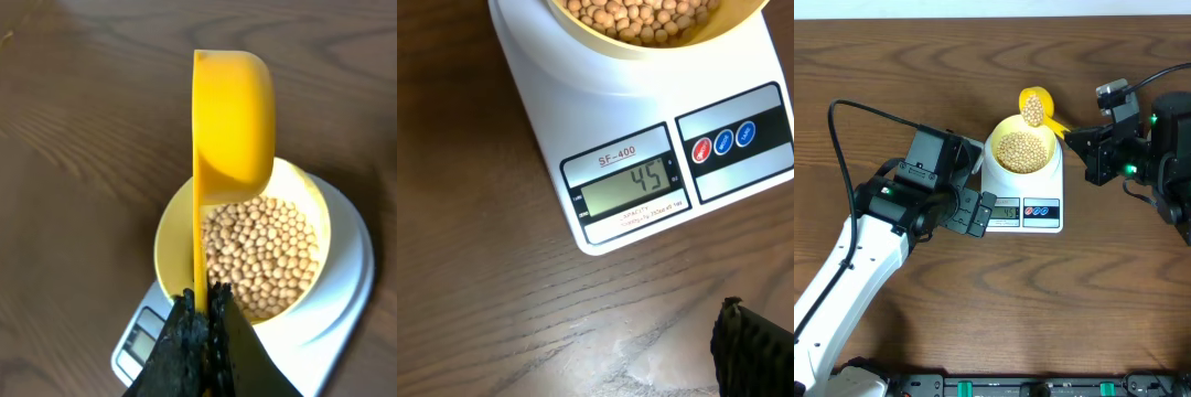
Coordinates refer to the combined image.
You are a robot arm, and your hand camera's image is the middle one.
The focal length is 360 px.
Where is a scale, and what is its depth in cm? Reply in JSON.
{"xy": [525, 76], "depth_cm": 20.4}
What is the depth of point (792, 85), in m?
0.236
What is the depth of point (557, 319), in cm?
23.1
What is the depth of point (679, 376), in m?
0.237
